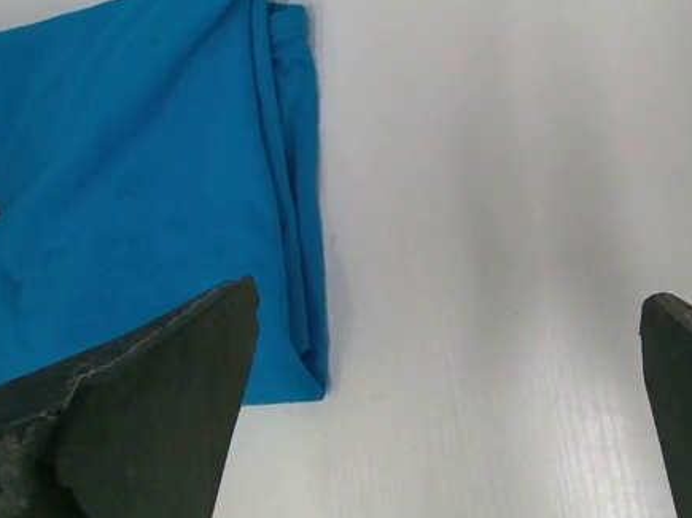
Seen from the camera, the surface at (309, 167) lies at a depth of 32.7 cm.
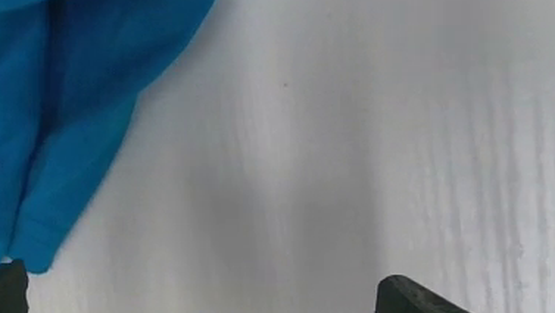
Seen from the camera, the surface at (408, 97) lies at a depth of 20.0 cm.
